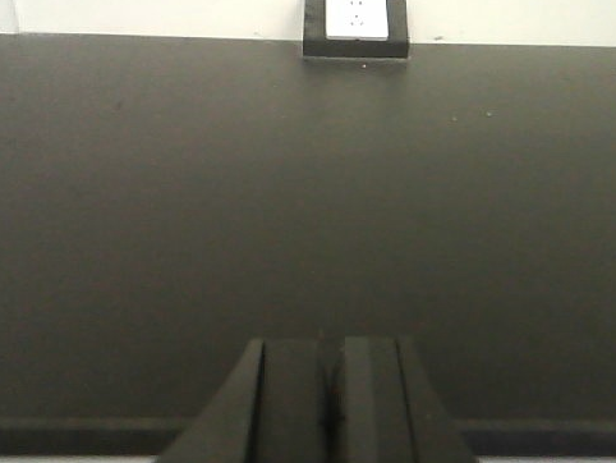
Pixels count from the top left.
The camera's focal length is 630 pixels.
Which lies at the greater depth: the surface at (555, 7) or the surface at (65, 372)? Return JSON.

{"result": "surface at (555, 7)"}

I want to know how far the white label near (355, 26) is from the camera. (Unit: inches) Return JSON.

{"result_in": 34.4}

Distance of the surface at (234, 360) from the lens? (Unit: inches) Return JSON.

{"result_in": 12.9}

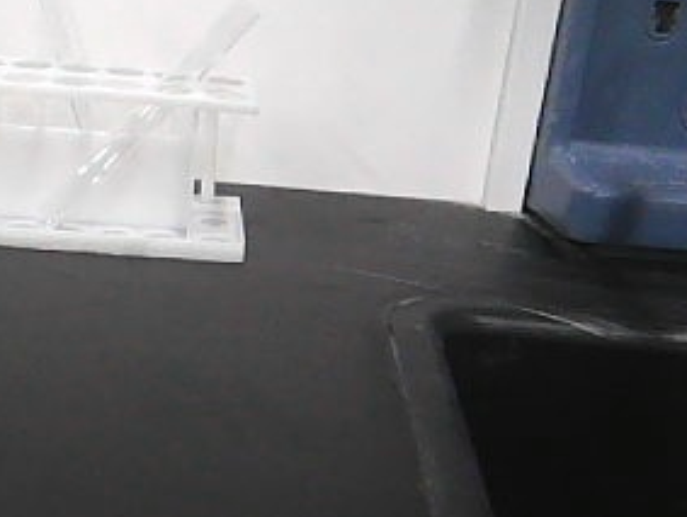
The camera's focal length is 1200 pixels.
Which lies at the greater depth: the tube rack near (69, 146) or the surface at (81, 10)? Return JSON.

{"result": "surface at (81, 10)"}

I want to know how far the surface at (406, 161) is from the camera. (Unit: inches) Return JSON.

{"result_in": 33.9}

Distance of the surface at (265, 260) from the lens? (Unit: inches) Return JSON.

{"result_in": 28.2}

